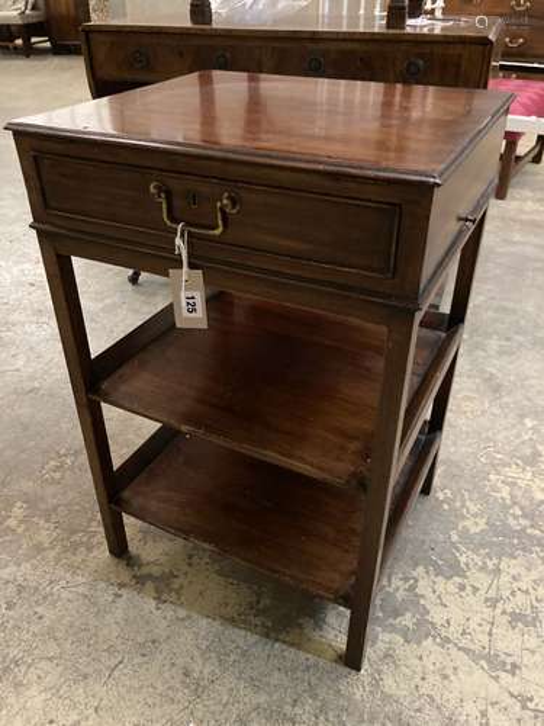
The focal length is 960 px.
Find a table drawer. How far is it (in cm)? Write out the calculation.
Location: (245, 231)
Endpoints: (42, 188), (393, 249)
Span in pixels = sqrt((393 - 42)**2 + (249 - 188)**2) = 356 px
Actual span ~ 40.5 cm
Distance = focal length * actual span / span in pixels = 960 * 40.5 / 356 = 109.2 cm
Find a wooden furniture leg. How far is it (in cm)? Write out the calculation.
Location: (380, 479)
Endpoints: (354, 668), (409, 314)
Span in pixels = sqrt((409 - 354)**2 + (668 - 314)**2) = 358 px
Actual span ~ 43.9 cm
Distance = focal length * actual span / span in pixels = 960 * 43.9 / 358 = 117.7 cm
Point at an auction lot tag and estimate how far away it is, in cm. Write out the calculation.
Location: (189, 298)
Endpoints: (184, 270), (193, 327)
Span in pixels = sqrt((193 - 184)**2 + (327 - 270)**2) = 58 px
Actual span ~ 7.1 cm
Distance = focal length * actual span / span in pixels = 960 * 7.1 / 58 = 117.5 cm
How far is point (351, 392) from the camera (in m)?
1.379
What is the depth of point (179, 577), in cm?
154.2
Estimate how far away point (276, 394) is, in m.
1.378
